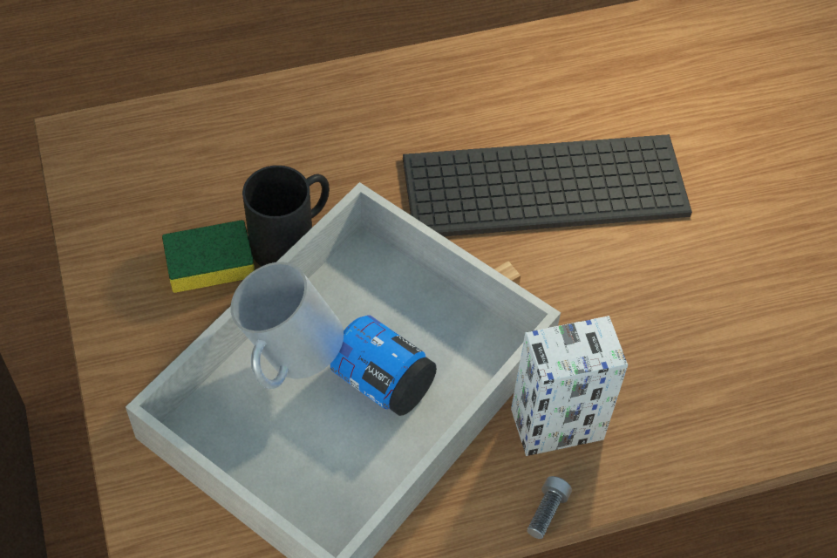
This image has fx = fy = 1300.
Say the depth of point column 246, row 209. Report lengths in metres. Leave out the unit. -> 1.54
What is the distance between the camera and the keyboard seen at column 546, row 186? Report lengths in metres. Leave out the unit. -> 1.67
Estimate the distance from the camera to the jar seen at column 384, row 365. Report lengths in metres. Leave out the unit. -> 1.45
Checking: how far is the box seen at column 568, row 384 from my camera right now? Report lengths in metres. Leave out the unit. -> 1.36
